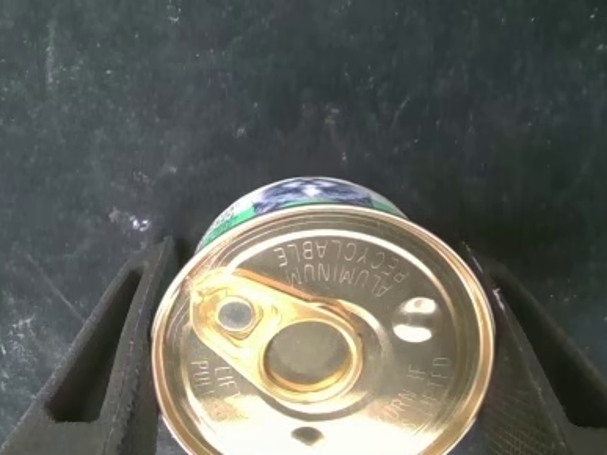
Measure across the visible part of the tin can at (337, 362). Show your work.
Physical size ≈ 6.9 cm
Edges: (190, 262), (457, 443)
Size in pixels = √((457 - 190)² + (443 - 262)²) = 323 px
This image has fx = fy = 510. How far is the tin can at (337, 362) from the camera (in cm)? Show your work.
Distance from the camera = focal length · physical size / size in pixels = 510 · 6.9 / 323 = 10.9 cm
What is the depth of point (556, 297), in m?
0.127
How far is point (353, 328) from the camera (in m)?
0.102
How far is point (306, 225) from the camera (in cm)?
9.6
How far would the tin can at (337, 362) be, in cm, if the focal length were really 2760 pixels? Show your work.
Distance from the camera = focal length · physical size / size in pixels = 2760 · 6.9 / 323 = 59.0 cm
